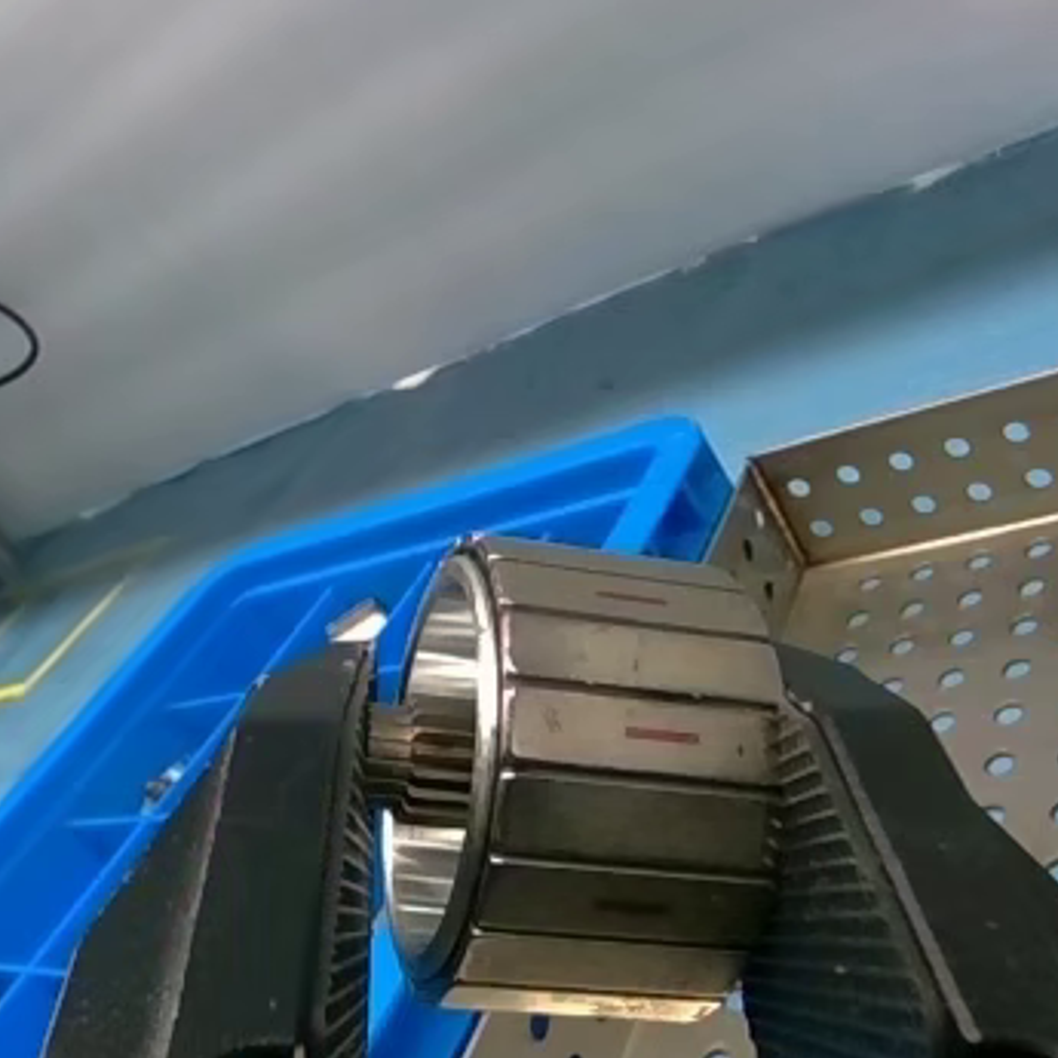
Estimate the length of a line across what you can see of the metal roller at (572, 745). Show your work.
Physical size ≈ 3.4 cm
Opposite edges: (557, 1009), (584, 553)
Size in the image = √((584 − 557)² + (1009 − 553)²) = 457 px
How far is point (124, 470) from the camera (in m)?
0.950
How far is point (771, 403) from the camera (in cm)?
45.6
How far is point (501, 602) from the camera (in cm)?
8.9
